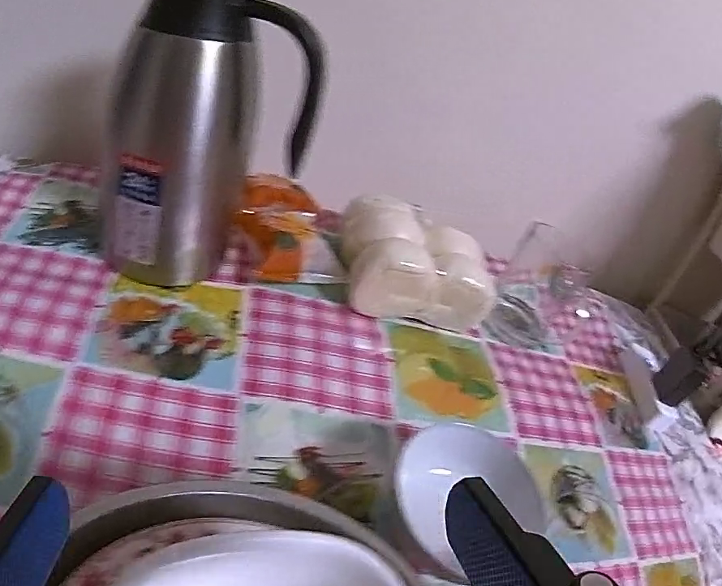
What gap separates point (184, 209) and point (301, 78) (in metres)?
0.235

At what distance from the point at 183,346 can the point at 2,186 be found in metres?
0.301

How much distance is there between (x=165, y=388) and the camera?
327mm

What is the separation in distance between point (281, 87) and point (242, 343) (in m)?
0.295

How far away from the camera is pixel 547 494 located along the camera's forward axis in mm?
384

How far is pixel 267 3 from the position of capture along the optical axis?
310mm

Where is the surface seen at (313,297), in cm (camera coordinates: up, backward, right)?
(-0.4, -46.1, -4.4)

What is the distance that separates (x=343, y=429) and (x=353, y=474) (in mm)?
37

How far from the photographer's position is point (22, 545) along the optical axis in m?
0.068

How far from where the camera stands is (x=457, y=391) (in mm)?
432

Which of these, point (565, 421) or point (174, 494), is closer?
point (174, 494)

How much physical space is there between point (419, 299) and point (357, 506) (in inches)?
8.21

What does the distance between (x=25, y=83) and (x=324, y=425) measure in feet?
1.641

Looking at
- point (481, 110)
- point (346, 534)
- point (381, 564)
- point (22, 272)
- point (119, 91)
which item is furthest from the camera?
point (481, 110)

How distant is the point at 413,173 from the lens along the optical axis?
60.4 centimetres

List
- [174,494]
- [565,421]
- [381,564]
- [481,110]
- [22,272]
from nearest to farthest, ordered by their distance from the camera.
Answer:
1. [381,564]
2. [174,494]
3. [22,272]
4. [565,421]
5. [481,110]

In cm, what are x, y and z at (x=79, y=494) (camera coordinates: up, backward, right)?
(-12.0, -24.3, -16.4)

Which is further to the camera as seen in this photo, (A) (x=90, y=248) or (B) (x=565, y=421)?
(B) (x=565, y=421)

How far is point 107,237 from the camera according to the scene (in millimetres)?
385

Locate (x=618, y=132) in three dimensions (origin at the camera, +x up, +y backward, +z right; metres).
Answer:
(0.226, -0.604, 0.367)

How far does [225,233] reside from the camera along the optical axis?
1.400 ft

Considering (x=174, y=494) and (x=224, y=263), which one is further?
(x=224, y=263)

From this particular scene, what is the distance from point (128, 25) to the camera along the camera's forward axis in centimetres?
44.0
